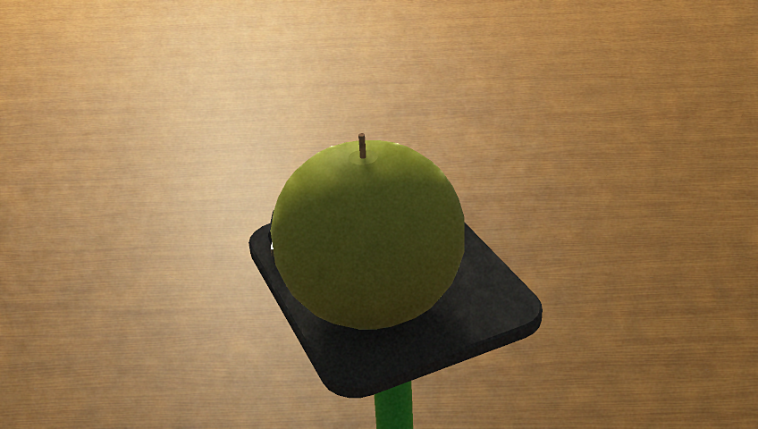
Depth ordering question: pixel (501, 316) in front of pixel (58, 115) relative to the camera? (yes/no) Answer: yes
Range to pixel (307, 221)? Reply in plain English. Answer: It's about 13.1 in away.
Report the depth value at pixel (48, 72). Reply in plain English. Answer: 43.0 in, roughly.
